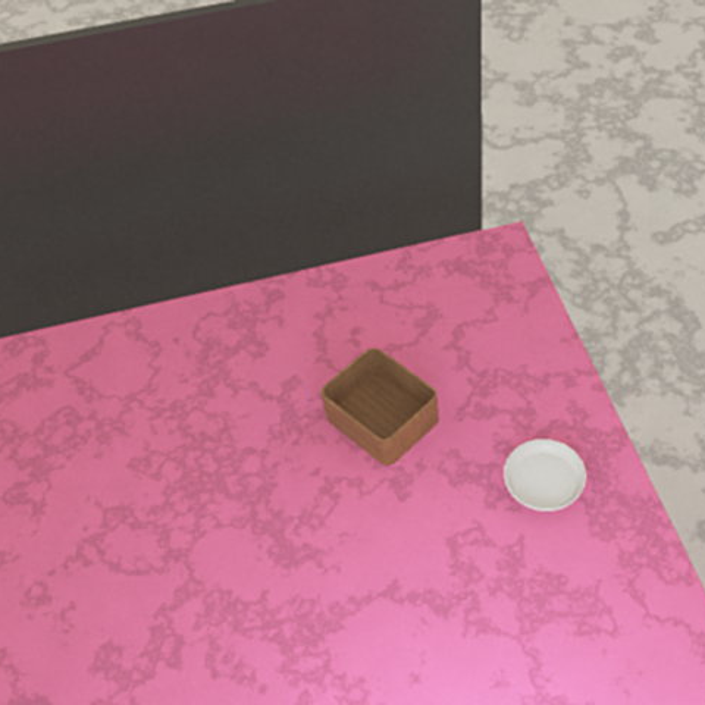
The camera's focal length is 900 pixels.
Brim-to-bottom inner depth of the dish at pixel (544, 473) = 0.5 in
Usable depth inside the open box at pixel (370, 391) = 1.9 in
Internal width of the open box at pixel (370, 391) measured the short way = 3.6 in
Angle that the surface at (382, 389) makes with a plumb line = 90°
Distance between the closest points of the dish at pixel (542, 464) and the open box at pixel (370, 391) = 4.1 in
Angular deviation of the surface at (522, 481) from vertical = 90°
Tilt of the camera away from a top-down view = 39°
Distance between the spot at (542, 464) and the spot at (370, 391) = 9.3 in
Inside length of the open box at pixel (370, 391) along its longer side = 4.3 in
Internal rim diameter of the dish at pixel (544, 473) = 3.5 in
